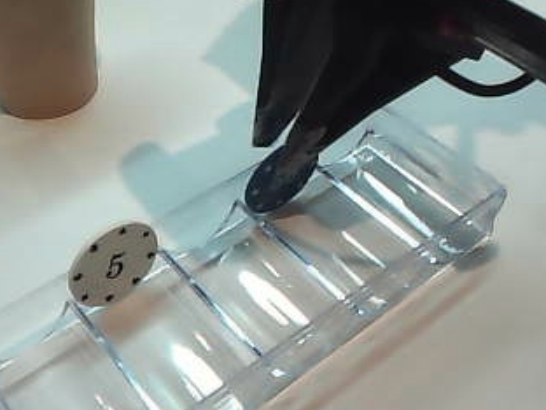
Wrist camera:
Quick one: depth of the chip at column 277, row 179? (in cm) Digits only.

32.7

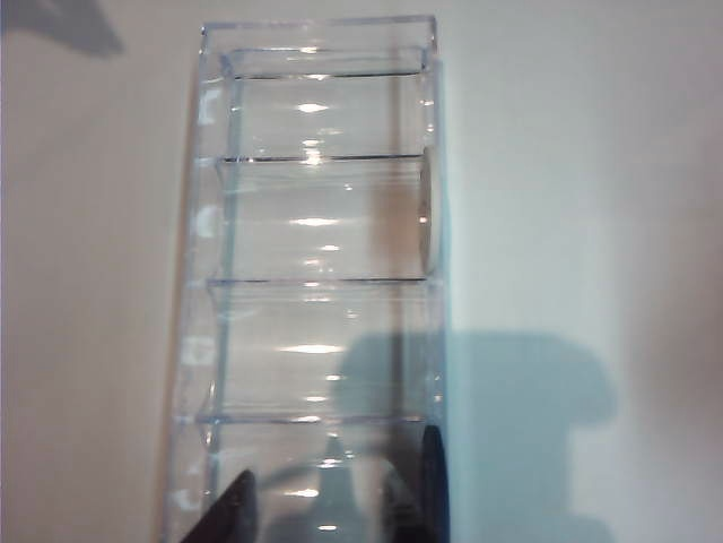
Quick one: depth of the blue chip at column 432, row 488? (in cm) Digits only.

13.7

